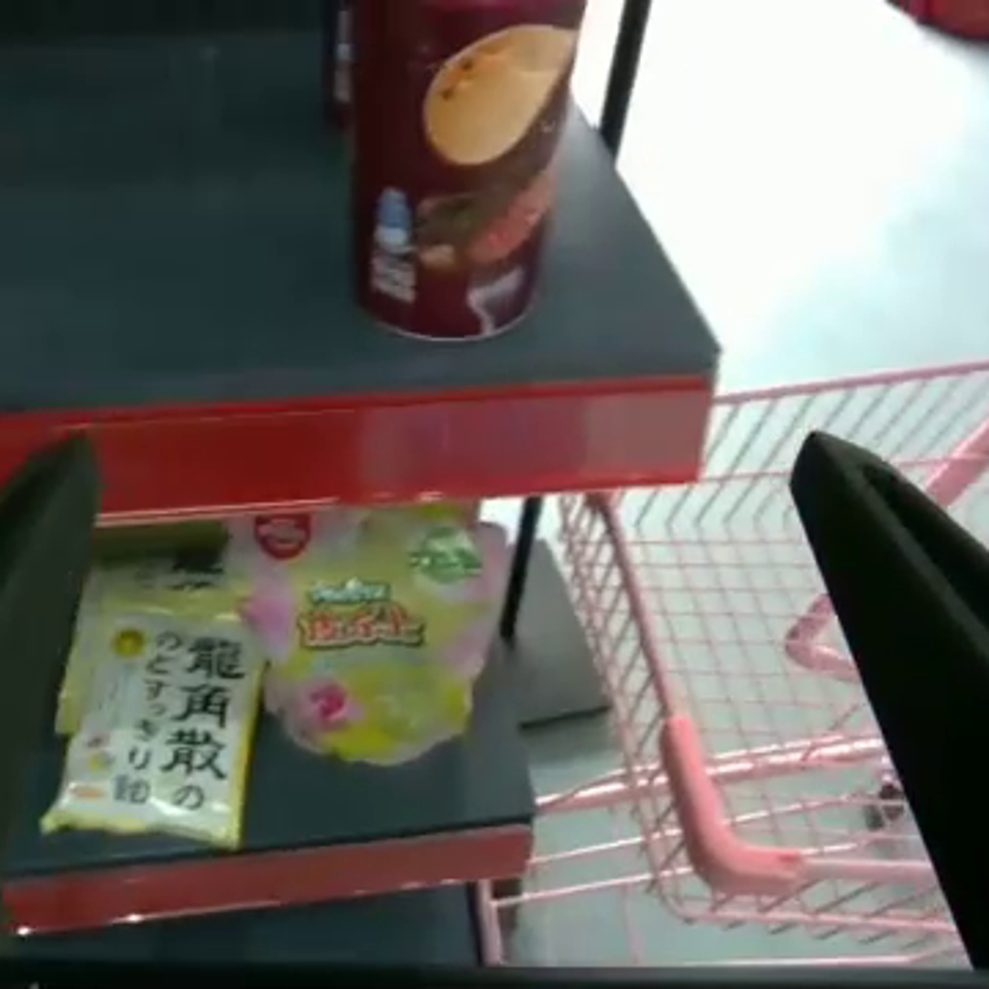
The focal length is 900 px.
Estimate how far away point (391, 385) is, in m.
0.294
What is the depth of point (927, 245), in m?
2.132
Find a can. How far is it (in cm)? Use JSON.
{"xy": [465, 59], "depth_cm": 23.6}
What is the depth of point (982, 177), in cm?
232.7
